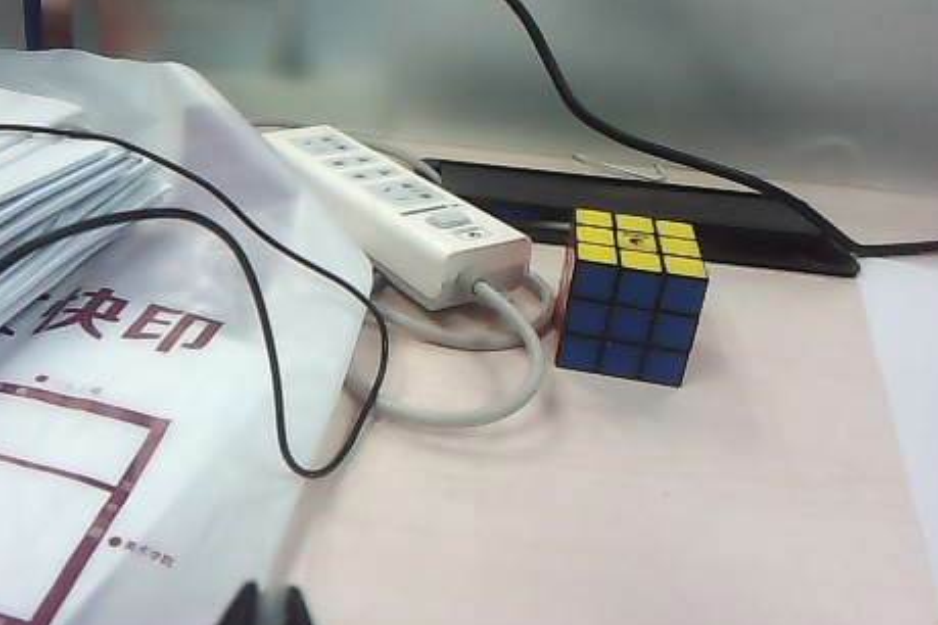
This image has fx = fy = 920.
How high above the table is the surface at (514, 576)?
0 mm
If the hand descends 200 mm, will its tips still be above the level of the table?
no
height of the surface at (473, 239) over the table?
43 mm
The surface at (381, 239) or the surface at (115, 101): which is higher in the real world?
the surface at (115, 101)
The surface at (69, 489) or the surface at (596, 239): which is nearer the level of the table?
the surface at (69, 489)
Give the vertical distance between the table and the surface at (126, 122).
62 mm
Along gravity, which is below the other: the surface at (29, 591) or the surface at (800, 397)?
the surface at (800, 397)
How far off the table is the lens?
246 mm
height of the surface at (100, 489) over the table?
26 mm
